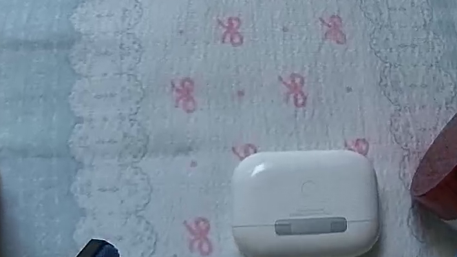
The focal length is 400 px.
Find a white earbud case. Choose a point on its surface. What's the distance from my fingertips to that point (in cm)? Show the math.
Where the fingertips would meet: pixel (288, 236), depth ≈ 13.1 cm
White earbud case: pixel (297, 205), depth ≈ 14.7 cm
Ahead = object depth - fingertip depth = 14.7 - 13.1 = 1.6 cm
Right of the fingertips ≈ 0.4 cm
Down from the fingertips ≈ -0.8 cm
Straight-line distance = √(ahead² + right² + down²) = √(1.6² + 0.4² + (-0.8)²) = 1.8 cm
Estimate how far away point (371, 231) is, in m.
0.147
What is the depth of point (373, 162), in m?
0.170
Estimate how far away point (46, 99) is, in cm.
16.4
